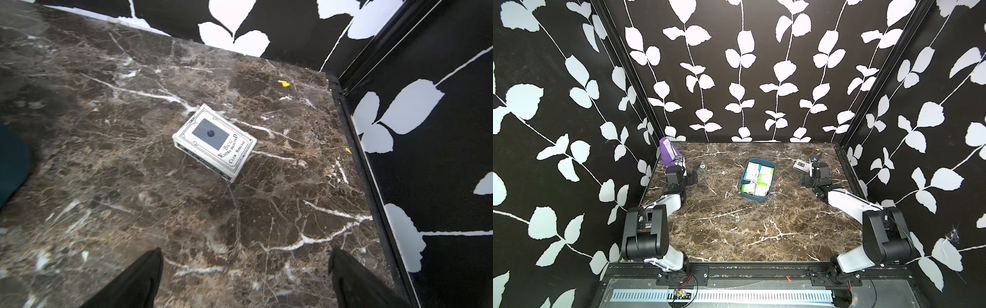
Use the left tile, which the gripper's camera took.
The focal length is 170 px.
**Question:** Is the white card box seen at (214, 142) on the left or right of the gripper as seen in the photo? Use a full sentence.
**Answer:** Relative to the gripper, the white card box seen at (214, 142) is on the left.

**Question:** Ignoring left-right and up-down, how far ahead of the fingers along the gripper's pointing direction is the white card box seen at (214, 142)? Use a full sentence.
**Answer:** The forward distance from the fingertips along the tool axis to the white card box seen at (214, 142) is 14.2 cm.

